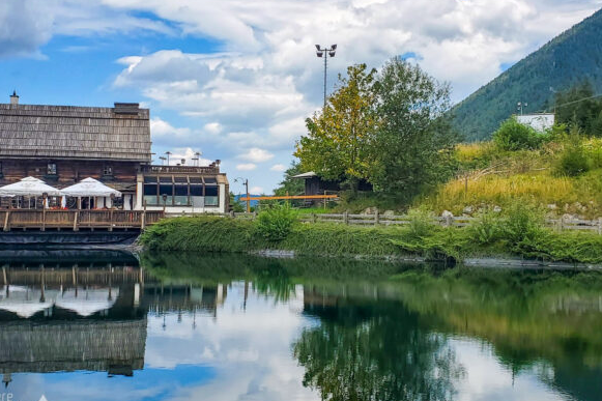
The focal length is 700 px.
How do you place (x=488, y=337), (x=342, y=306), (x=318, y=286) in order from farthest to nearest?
(x=318, y=286) → (x=342, y=306) → (x=488, y=337)

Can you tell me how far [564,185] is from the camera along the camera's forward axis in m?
34.5

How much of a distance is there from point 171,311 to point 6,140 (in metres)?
29.9

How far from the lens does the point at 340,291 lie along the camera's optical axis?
23.7m

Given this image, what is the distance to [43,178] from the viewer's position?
4497 centimetres

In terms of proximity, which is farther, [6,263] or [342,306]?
[6,263]

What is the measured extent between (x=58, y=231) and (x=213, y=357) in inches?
1010

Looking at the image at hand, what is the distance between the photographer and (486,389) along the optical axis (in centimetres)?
1246

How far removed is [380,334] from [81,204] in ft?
102

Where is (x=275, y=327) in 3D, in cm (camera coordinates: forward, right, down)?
(1795, -66, 327)

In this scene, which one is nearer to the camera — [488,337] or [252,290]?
[488,337]

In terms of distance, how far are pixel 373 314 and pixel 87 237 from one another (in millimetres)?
23507

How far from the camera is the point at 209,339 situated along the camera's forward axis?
658 inches

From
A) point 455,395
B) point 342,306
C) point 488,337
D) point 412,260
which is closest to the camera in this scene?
point 455,395

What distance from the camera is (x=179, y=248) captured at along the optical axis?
38.4m

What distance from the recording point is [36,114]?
47.0 metres

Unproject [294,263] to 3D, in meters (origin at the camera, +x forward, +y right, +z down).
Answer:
(32.64, -0.28, 2.95)

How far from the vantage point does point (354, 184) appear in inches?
1619

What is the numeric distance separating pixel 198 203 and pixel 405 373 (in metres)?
31.7

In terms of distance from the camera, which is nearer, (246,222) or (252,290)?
(252,290)

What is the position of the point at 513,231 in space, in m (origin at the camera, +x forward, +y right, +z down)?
(29.62, 9.11, 1.33)

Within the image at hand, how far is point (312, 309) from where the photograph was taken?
20.6 meters

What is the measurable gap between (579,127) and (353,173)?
69.4ft
